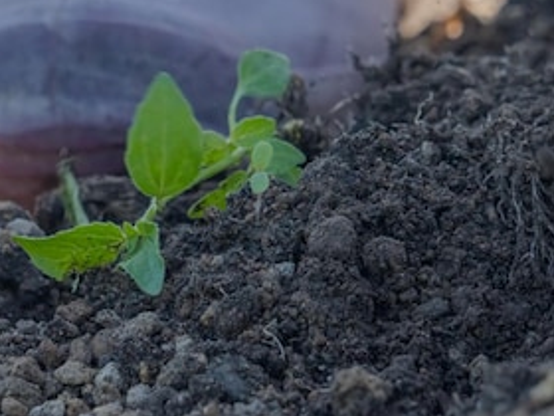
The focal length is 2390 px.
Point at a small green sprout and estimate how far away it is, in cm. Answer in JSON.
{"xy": [175, 173], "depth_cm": 65.4}
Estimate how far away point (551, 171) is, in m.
0.654
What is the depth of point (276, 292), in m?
0.641
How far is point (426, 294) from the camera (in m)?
0.640
